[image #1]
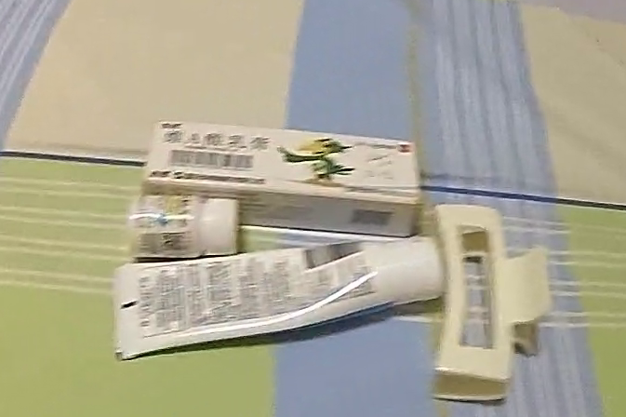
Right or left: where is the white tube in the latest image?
left
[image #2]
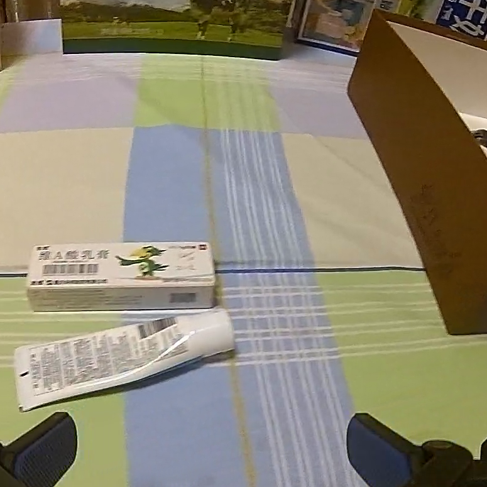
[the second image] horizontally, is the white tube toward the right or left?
left
